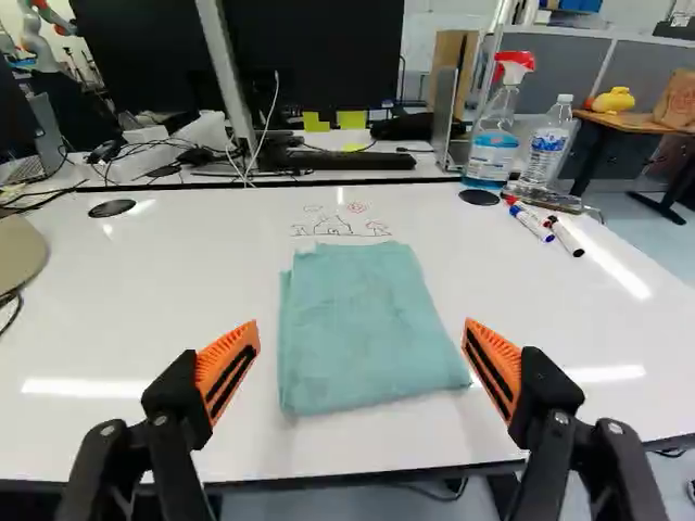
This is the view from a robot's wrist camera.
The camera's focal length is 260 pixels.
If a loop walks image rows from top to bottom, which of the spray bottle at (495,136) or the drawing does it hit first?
the spray bottle
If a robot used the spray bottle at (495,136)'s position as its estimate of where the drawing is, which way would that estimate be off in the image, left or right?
right
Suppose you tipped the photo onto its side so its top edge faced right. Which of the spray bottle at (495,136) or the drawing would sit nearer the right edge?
the spray bottle
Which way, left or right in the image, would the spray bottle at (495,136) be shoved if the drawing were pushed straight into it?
right
